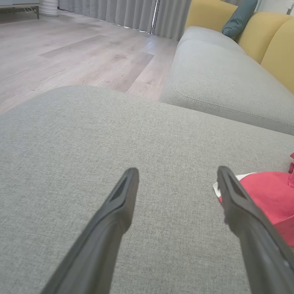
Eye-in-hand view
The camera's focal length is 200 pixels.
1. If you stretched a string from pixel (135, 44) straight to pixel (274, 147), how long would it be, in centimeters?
256.6 cm
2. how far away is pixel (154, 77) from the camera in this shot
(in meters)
1.676 m
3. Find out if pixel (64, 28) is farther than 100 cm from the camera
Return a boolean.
true
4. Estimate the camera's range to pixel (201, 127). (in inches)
13.9 in
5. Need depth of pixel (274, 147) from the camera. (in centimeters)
32.7 cm
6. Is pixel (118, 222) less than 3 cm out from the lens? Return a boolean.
false
